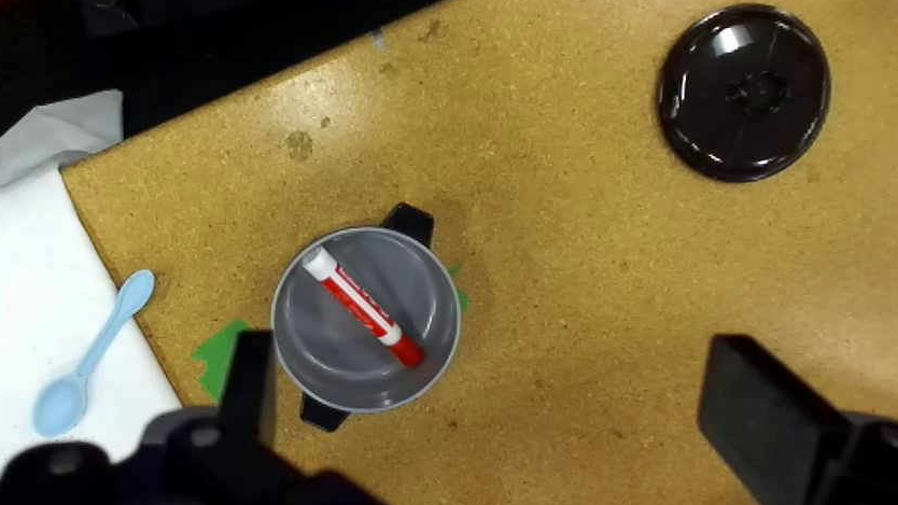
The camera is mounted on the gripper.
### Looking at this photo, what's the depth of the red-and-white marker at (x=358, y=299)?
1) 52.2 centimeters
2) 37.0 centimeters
1) 52.2 centimeters

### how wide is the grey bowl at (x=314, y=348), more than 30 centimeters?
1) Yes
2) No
2) No

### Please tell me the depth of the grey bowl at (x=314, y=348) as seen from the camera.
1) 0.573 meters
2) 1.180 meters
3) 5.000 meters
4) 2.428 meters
1) 0.573 meters

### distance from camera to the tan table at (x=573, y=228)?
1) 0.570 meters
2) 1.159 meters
1) 0.570 meters

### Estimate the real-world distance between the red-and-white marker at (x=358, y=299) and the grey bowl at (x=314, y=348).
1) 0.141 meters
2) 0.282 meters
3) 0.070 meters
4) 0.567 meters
3) 0.070 meters

